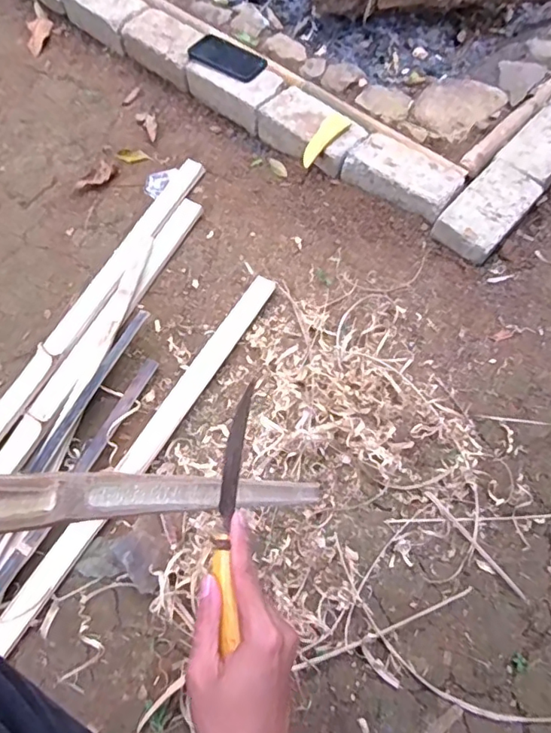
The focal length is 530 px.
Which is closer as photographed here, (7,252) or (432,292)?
(432,292)

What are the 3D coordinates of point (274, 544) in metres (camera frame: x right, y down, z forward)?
(-0.001, 0.244, 0.717)

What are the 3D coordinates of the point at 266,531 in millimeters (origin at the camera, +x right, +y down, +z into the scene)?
(-12, 230, 729)

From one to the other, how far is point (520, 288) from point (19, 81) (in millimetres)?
1179

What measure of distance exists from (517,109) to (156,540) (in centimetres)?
107.1

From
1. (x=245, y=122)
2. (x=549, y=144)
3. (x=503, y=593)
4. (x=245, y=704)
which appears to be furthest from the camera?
(x=245, y=122)

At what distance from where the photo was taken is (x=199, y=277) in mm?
968

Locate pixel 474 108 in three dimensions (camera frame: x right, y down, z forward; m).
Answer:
(0.406, -0.524, 1.082)

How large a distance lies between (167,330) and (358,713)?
0.629m

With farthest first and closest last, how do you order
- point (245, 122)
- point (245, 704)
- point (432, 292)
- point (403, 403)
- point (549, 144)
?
1. point (245, 122)
2. point (549, 144)
3. point (432, 292)
4. point (403, 403)
5. point (245, 704)

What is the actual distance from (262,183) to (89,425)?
0.574 m

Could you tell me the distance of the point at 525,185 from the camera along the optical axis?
960 mm

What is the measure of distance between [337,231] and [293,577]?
612 mm

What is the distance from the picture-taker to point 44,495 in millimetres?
277

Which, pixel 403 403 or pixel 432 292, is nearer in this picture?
pixel 403 403

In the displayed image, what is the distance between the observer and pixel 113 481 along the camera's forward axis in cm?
33.3

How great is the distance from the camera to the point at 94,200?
3.530 feet

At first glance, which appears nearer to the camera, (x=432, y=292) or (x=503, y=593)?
(x=503, y=593)

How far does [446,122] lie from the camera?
106.9 cm

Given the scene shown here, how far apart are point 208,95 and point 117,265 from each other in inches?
17.95

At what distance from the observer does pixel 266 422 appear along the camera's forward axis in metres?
0.787

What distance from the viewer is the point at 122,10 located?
48.59 inches

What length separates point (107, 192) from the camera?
1080 mm
